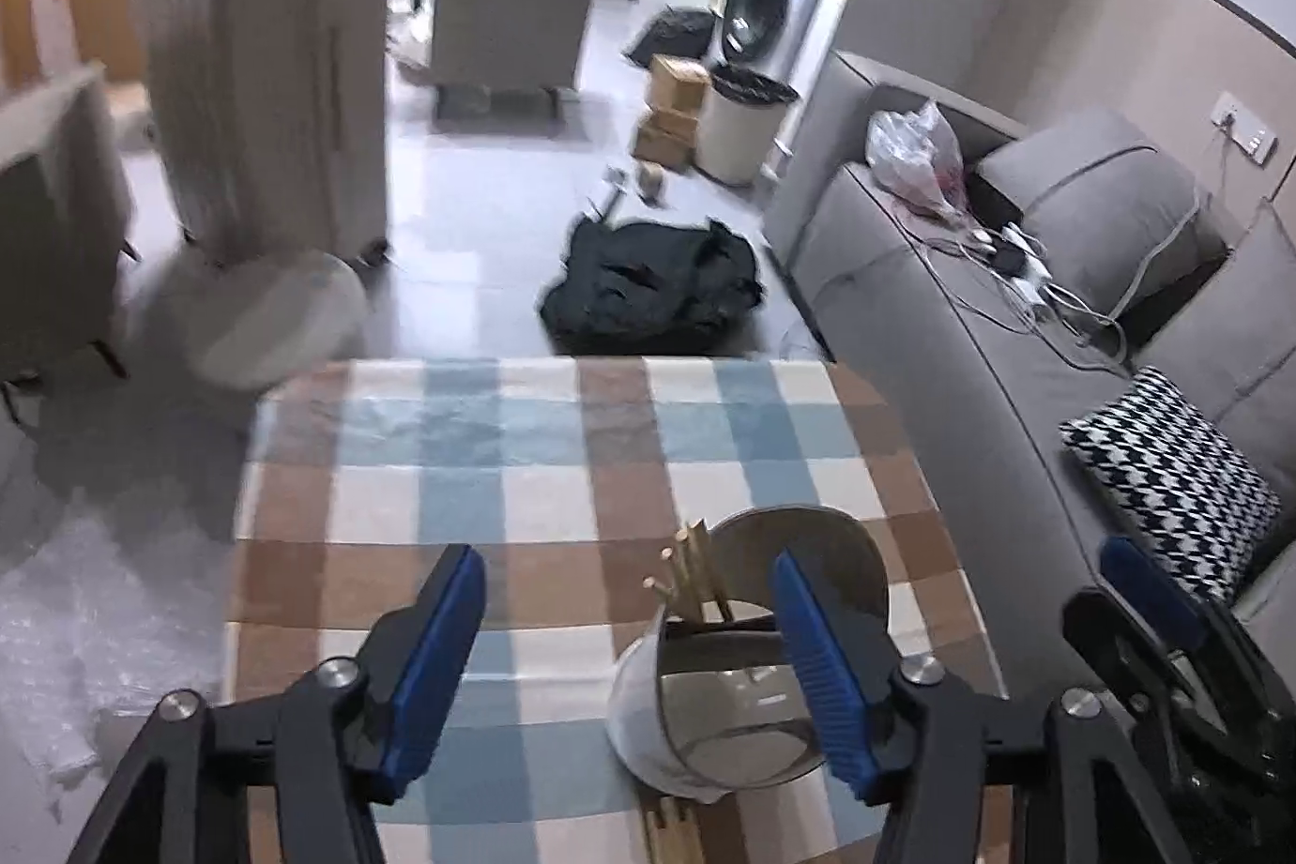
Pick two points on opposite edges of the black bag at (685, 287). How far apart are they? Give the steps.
Real size ≈ 37.8 cm
Endpoints: (554, 285), (762, 289)
Size in the image = √((762 − 554)² + (289 − 285)²) = 208 px
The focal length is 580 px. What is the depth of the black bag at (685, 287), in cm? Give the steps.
Distance = focal length × real size ÷ size in the image = 580 × 37.8 ÷ 208 = 105.4 cm
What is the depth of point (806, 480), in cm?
47.7
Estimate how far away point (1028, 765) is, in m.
0.061
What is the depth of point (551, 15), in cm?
125.9
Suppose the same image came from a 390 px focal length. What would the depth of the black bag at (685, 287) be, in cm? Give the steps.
Distance = focal length × real size ÷ size in the image = 390 × 37.8 ÷ 208 = 70.9 cm
